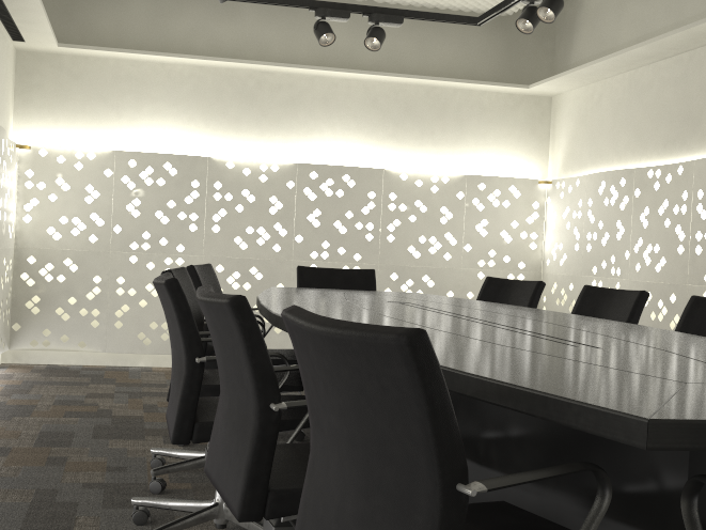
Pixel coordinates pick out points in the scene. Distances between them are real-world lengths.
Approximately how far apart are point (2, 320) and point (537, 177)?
377cm

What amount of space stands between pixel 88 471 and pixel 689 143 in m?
3.57

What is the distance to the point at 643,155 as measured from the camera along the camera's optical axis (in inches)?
221

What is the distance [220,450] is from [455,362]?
1.97 ft

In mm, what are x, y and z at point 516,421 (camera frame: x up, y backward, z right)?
(-328, -2002, 342)

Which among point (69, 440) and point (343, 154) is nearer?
point (69, 440)

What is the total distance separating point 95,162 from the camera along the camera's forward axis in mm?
6024

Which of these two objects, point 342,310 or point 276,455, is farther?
point 342,310

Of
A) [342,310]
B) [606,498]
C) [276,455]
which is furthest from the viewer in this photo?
[342,310]

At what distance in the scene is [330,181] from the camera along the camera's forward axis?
6.51 metres

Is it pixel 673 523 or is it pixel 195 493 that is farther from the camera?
pixel 195 493

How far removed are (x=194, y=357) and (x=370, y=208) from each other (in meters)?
4.00

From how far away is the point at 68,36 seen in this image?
6.09 meters

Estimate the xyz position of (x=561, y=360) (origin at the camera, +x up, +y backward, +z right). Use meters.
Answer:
(-0.19, -1.90, 0.41)

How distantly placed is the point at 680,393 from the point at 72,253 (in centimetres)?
504

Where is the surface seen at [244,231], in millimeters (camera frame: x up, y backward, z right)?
(222, -6236, -720)

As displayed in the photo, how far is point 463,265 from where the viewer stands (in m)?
6.60

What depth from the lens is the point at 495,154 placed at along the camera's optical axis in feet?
22.3

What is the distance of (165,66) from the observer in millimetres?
6234

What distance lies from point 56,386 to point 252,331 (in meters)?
3.76

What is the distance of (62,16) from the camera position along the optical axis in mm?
6076

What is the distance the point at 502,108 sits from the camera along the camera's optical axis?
6.78 meters

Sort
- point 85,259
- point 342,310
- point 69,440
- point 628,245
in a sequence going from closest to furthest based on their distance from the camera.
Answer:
point 342,310 → point 69,440 → point 628,245 → point 85,259
